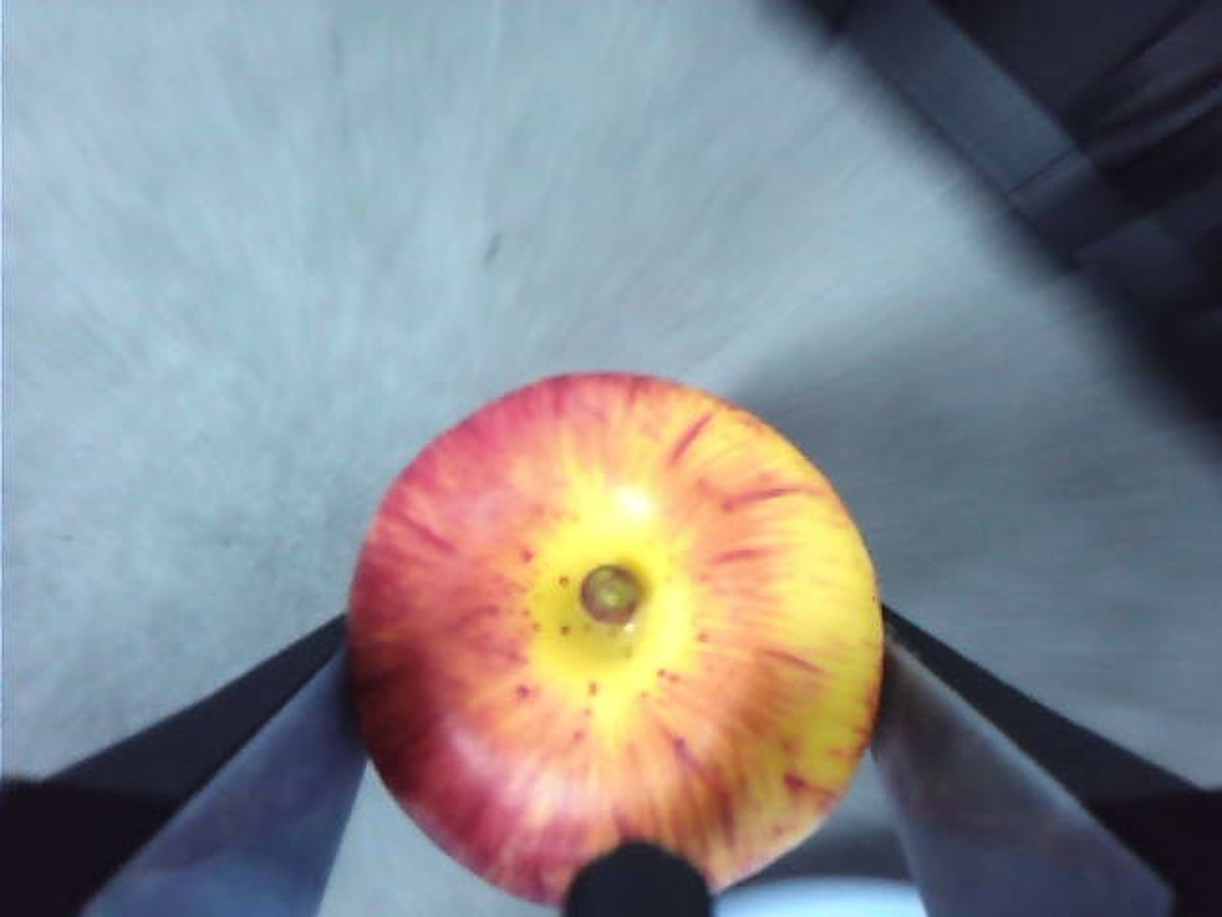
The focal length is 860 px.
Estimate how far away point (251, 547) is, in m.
0.226
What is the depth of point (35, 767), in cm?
22.0
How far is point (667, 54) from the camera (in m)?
0.240
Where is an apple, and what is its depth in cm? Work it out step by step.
Pixel: (617, 621)
Endpoints: (349, 655), (878, 612)
Apparent span = √((878 − 349)² + (655 − 612)²) = 531 px
True span ≈ 6.6 cm
Depth = focal length × true span / apparent span = 860 × 6.6 / 531 = 10.7 cm
